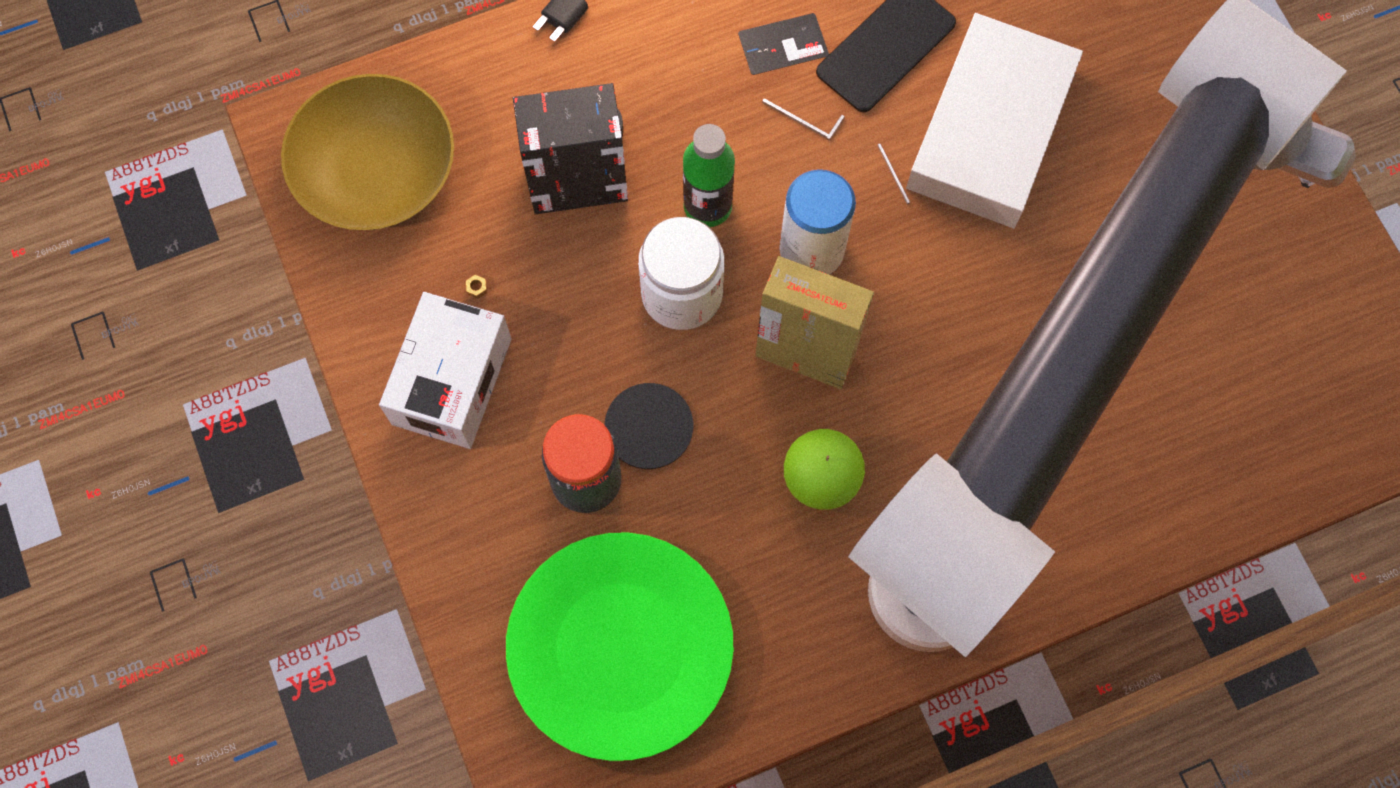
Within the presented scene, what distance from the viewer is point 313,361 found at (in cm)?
220.2

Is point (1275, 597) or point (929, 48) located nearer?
point (929, 48)

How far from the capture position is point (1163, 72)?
5.425 feet

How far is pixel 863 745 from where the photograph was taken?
2.046 meters

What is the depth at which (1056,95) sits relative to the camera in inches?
62.84

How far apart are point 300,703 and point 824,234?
3.392 ft

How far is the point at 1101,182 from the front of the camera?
161.5cm

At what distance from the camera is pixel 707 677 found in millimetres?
1445

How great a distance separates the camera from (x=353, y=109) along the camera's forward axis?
1.617 meters

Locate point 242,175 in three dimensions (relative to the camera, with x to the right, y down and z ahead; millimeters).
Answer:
(-668, -319, 2288)

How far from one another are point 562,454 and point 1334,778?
1223 mm

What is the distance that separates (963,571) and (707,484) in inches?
23.91

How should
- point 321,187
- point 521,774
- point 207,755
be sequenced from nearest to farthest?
point 521,774, point 321,187, point 207,755

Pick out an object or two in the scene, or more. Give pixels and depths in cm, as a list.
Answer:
- bottle (708, 176): 149.2 cm

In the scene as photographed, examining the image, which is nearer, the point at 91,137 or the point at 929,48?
the point at 929,48

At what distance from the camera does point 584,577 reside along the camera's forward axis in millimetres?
1479

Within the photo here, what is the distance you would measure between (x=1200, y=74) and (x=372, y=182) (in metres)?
0.858

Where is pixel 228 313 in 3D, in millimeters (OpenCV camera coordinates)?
(-669, -114, 2223)
